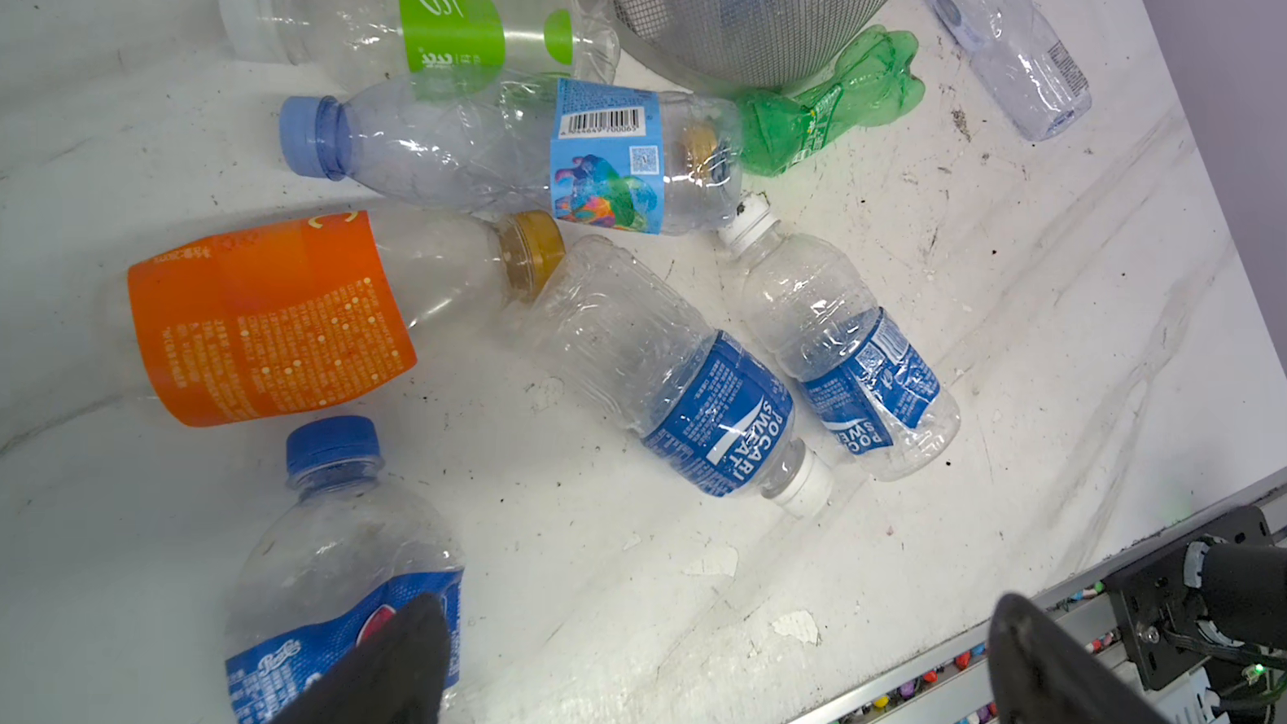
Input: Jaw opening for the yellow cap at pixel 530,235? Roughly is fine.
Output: 3 cm
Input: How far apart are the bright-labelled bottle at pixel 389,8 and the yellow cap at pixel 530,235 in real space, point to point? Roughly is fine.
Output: 11 cm
